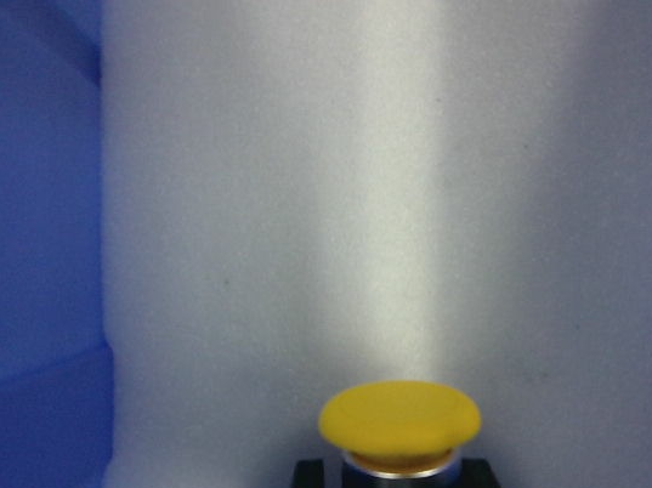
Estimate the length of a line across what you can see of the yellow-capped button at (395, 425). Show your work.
Physical size: about 4.5 cm
Edges: (319, 425), (480, 425)
Apparent size = 480 - 319 = 161 px
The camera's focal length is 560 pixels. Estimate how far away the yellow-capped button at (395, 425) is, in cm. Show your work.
Distance = focal length * physical size / apparent size = 560 * 4.5 / 161 = 15.7 cm
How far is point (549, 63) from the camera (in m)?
0.17
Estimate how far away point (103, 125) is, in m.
0.16
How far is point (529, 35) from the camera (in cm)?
16.6
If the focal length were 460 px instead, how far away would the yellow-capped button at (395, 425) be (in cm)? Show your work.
Distance = focal length * physical size / apparent size = 460 * 4.5 / 161 = 12.9 cm
